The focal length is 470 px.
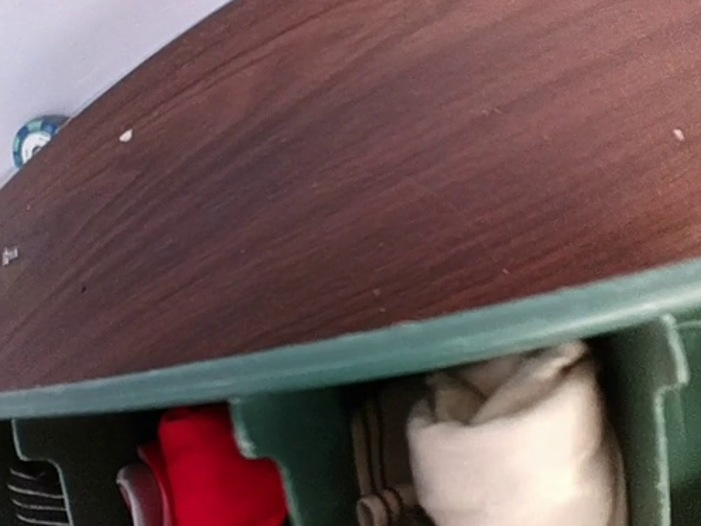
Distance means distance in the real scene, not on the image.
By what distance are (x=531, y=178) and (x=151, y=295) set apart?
5.41 inches

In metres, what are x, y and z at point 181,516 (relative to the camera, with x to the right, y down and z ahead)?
(-0.039, 0.057, 0.093)

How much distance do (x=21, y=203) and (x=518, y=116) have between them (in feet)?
0.753

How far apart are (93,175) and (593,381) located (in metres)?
0.200

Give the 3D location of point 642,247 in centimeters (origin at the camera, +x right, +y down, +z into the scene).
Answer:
(8.4, -0.5, 12.0)

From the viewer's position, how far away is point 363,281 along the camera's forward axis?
0.471 feet

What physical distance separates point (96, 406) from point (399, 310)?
0.092 metres

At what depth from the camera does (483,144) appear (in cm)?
13.8

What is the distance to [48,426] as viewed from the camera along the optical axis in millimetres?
87

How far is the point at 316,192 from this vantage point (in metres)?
0.152

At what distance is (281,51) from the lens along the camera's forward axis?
0.539ft

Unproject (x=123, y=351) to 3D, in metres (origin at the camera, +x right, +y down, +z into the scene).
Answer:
(-0.088, 0.034, 0.168)

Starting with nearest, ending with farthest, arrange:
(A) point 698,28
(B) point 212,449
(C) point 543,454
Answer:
(C) point 543,454 < (B) point 212,449 < (A) point 698,28

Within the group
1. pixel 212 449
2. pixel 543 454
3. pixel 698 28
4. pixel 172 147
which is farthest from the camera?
pixel 172 147

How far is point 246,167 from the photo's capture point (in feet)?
0.530

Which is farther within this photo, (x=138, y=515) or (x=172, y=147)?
(x=172, y=147)

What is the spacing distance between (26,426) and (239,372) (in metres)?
0.063

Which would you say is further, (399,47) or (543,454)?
(399,47)

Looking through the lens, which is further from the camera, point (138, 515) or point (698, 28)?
point (698, 28)

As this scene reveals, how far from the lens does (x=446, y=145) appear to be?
0.463 feet

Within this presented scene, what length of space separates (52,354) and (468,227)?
0.595 feet

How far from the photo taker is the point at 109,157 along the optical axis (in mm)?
184

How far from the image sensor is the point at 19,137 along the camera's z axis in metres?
0.209
